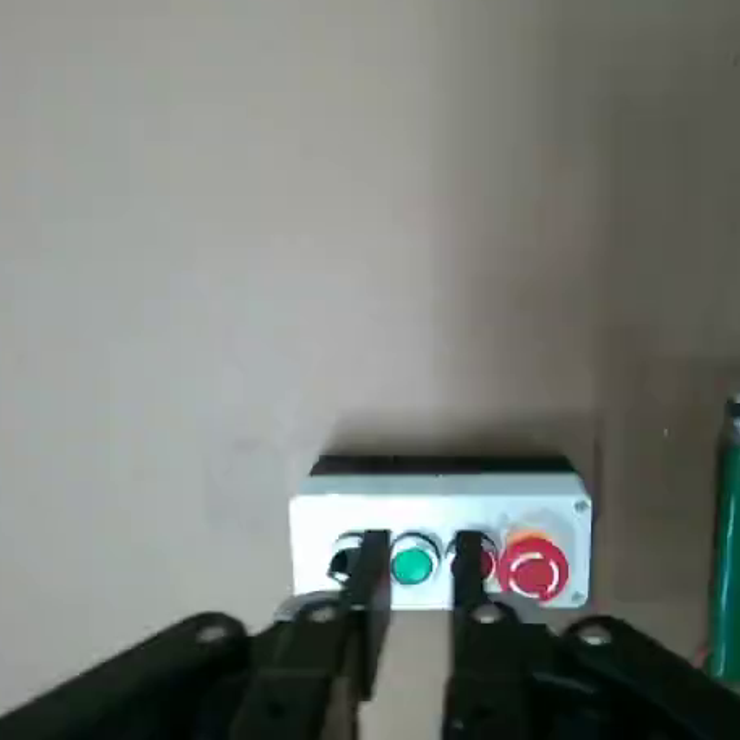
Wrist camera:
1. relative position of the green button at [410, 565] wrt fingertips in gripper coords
Left by 2.1 centimetres / down by 8.7 centimetres / forward by 18.2 centimetres
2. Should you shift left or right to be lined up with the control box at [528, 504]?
Right
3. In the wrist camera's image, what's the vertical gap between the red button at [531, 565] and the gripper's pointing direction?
Down by 8.3 centimetres
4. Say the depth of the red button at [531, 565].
Around 33.9 centimetres
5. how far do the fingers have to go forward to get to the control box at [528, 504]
Around 19.2 centimetres
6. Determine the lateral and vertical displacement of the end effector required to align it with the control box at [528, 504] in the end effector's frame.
Right by 4.5 centimetres / down by 5.5 centimetres
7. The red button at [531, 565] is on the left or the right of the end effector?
Right
